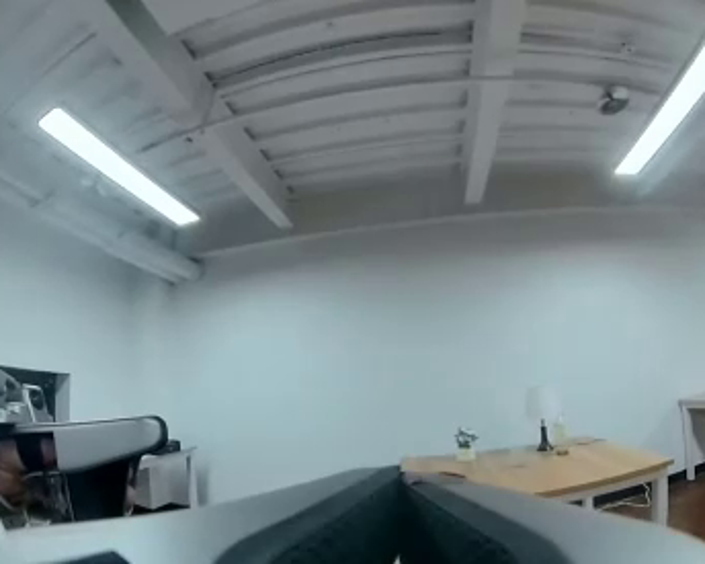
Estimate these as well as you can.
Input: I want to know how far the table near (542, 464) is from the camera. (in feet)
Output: 3.4
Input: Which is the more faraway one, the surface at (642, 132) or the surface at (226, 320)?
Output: surface at (226, 320)
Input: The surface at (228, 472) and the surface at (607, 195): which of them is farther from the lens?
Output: surface at (228, 472)
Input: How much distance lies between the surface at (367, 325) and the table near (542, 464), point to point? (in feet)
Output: 5.0
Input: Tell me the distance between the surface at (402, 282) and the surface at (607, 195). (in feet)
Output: 5.8
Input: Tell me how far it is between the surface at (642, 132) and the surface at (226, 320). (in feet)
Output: 10.3
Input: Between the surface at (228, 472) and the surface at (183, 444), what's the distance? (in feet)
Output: 1.7
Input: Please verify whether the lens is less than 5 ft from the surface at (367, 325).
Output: No
